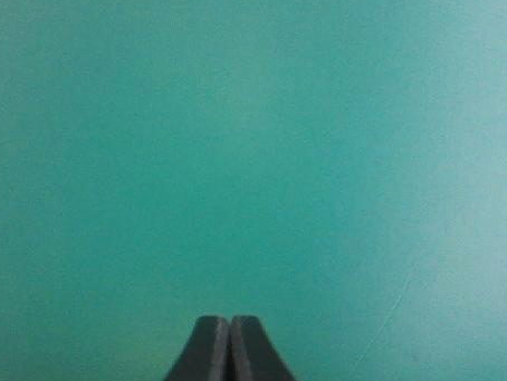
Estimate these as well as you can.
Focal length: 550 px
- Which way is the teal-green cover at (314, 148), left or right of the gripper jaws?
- right
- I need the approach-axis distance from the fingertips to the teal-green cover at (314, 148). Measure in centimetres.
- 21.0 cm
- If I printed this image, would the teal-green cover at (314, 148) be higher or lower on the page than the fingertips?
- higher
